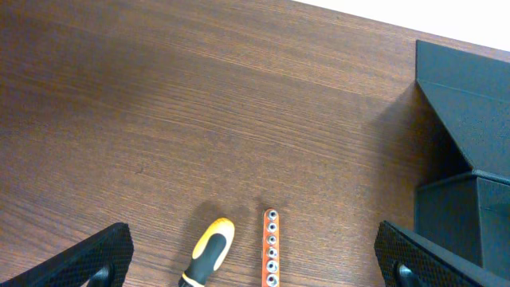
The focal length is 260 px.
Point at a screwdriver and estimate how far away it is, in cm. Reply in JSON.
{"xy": [215, 242], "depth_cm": 24.8}
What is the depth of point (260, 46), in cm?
37.7
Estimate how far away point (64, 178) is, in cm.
28.4
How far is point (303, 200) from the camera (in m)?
0.300
